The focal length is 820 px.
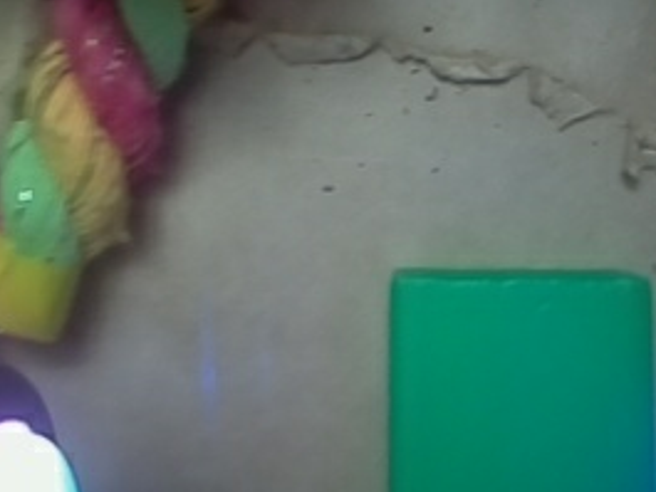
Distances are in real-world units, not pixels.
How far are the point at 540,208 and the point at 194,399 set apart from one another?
5.2 cm

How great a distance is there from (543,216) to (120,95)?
0.057m

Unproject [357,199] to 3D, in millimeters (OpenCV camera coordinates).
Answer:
(4, -6, 110)

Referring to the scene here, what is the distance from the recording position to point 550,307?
0.316ft

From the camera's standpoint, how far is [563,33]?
10.6 centimetres

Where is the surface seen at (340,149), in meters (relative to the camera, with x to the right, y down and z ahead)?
(0.002, -0.013, 0.110)

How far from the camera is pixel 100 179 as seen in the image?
0.103 meters

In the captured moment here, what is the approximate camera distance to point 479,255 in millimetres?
108

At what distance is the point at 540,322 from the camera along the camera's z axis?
9.6 centimetres

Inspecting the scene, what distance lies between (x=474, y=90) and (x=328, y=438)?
5.0cm

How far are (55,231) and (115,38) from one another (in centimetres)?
2.5

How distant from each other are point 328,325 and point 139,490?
0.109 feet

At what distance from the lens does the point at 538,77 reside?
0.106 metres

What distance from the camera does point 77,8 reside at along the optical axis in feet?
0.324

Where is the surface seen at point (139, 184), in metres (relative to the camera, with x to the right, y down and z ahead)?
(-0.026, -0.008, 0.113)

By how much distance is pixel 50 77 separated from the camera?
100 mm

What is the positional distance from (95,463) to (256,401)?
0.077 feet

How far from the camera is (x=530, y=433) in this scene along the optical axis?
96 millimetres
